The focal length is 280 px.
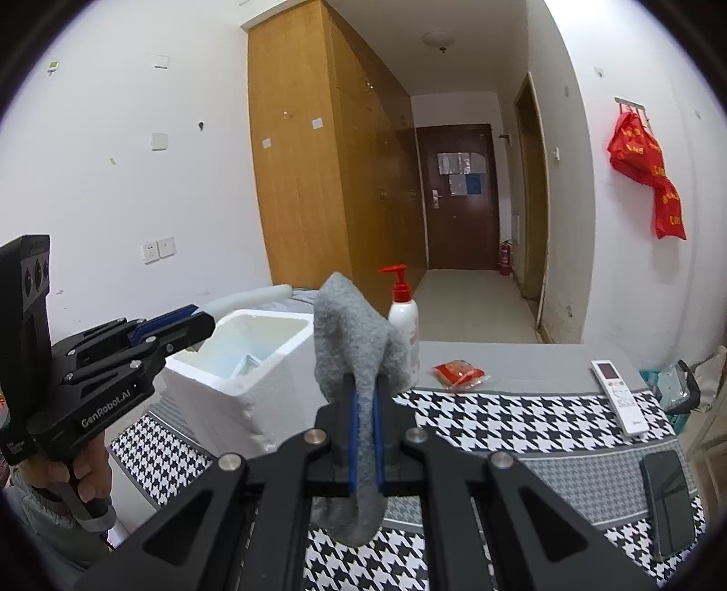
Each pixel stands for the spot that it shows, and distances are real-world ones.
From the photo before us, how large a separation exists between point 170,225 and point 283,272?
2.680 ft

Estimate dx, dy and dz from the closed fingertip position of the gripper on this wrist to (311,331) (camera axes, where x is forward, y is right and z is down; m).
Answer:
(0.187, -0.061, -0.011)

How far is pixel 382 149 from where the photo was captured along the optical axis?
79.05 inches

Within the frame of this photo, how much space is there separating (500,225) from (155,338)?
12.967 feet

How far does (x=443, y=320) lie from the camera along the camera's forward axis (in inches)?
93.79

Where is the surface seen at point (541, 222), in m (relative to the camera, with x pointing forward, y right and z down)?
(2.181, 1.705, -0.831)

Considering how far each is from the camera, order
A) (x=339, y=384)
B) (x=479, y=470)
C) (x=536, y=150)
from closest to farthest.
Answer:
(x=479, y=470) < (x=339, y=384) < (x=536, y=150)

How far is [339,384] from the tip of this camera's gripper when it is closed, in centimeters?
1.4

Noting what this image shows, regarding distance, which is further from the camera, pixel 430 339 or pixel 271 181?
pixel 430 339

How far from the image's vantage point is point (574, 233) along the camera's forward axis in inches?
46.14

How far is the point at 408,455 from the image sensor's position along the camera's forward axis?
7.4 cm

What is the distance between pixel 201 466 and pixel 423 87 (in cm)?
407.3

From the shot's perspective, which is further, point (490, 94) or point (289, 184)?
point (490, 94)

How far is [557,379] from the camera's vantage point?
0.39 meters

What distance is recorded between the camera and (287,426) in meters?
0.27

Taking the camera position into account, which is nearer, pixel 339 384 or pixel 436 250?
pixel 339 384

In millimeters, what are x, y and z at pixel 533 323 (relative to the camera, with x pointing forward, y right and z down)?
(2085, 1460, 118)

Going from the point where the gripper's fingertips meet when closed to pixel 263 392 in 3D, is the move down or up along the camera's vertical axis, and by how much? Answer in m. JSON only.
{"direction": "down", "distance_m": 0.041}

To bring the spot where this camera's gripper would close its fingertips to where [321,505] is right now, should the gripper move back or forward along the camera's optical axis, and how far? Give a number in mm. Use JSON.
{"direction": "back", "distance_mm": 30}

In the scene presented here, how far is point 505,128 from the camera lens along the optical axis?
2625mm

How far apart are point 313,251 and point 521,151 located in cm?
222.6

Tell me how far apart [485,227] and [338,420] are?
3.93m

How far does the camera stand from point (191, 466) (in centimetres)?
30.2

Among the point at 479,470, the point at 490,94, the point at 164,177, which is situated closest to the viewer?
the point at 479,470

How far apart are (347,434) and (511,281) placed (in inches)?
139.47

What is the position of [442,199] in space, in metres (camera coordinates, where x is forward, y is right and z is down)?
(3.511, 1.081, -1.501)

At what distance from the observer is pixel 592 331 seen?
1.05 meters
